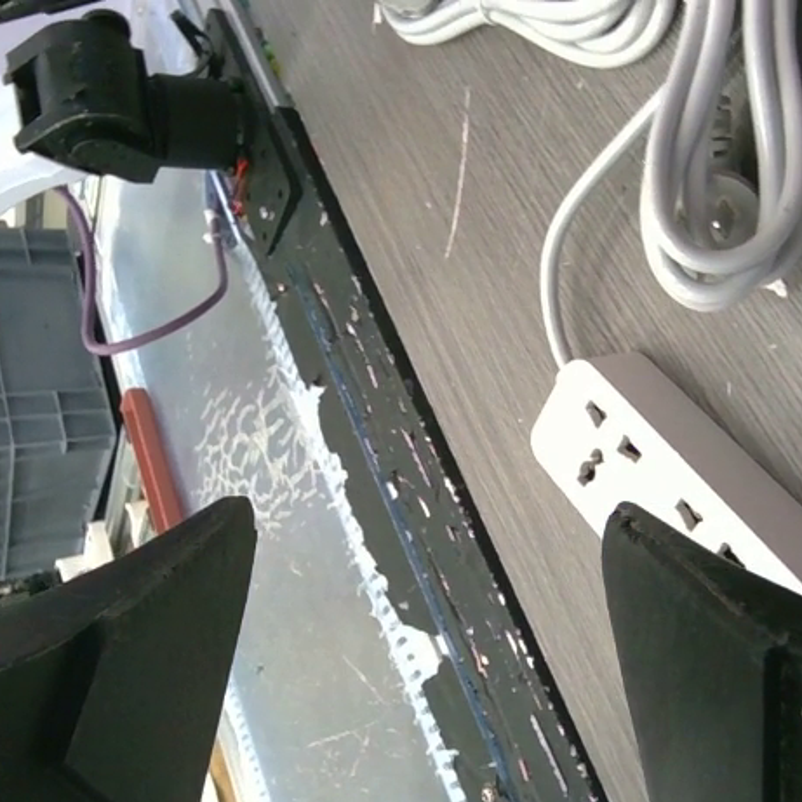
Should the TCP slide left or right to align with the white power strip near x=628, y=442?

From what I can see, right.

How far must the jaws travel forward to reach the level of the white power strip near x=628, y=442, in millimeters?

82 millimeters more.

